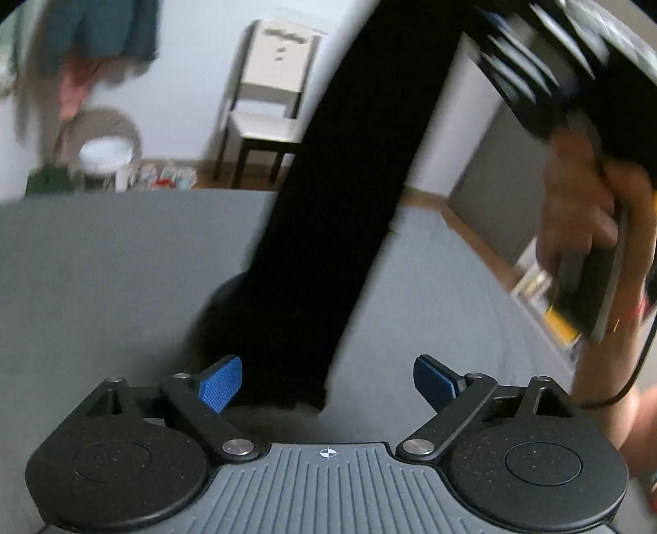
The range from the camera to the surface at (389, 272) is 57 cm.
Seen from the camera, the surface at (413, 319) lies at a depth of 50 cm.
A straight line from the surface at (389, 272) to the surface at (151, 136) would be 146 cm long.
From where the picture was taken, the surface at (151, 136) is about 127 cm away.
The range from the camera to the surface at (217, 158) is 156 cm.
In terms of distance to the camera, between the surface at (456, 260) and the surface at (446, 70) the larger belongs to the surface at (456, 260).
